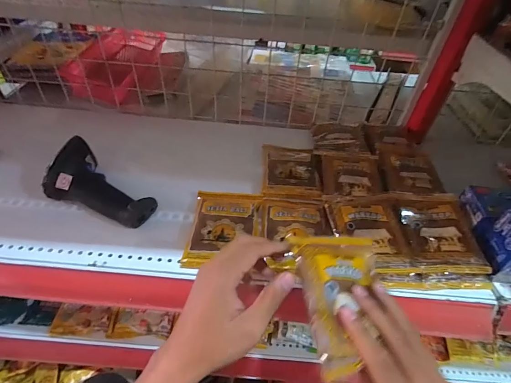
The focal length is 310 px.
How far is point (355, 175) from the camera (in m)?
0.47
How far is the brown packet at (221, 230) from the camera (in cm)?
41.7
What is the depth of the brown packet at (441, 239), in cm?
40.9
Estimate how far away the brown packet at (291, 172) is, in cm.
51.5
